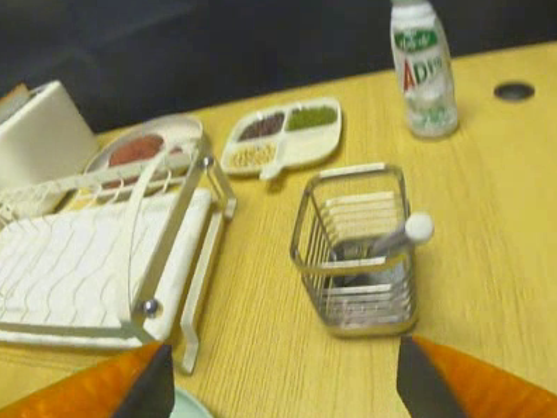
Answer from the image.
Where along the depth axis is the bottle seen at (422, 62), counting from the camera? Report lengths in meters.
0.439 meters.
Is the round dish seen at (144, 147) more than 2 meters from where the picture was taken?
No.
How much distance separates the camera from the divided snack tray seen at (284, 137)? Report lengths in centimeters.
59.5 centimeters.
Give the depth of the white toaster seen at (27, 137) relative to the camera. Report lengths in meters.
0.596 meters.
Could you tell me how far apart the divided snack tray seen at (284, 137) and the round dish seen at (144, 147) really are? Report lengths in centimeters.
23.8 centimeters.
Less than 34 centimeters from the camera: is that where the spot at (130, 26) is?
No.
